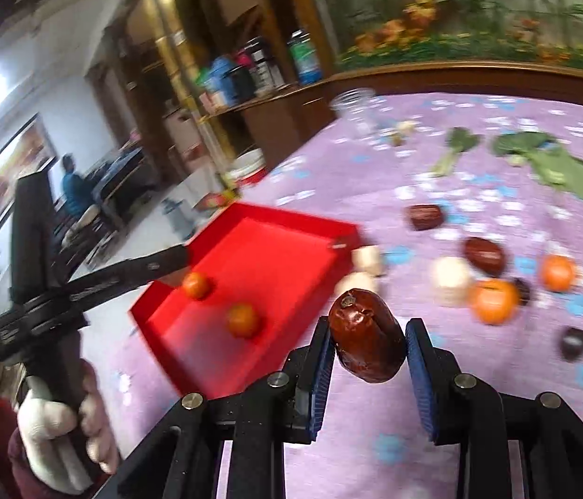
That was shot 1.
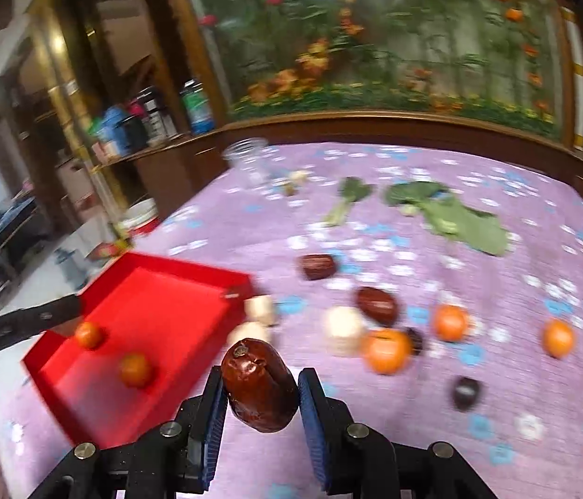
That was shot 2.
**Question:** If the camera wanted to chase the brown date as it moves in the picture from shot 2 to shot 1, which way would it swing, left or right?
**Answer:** Right

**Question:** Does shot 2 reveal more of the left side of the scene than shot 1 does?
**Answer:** No

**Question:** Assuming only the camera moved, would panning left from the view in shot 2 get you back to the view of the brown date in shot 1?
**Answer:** Yes

